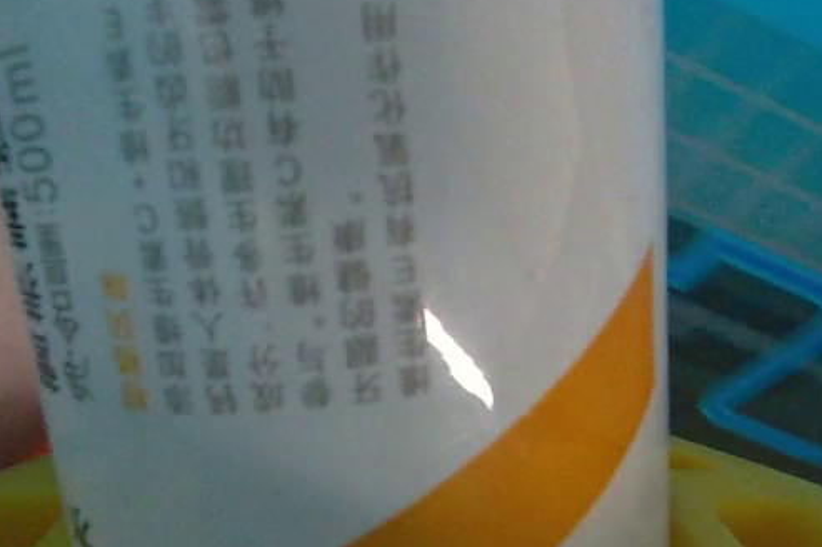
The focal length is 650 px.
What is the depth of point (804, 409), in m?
0.455
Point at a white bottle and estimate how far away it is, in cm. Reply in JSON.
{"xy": [352, 164], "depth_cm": 4.4}
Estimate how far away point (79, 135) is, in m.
0.046
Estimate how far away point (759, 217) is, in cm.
35.0
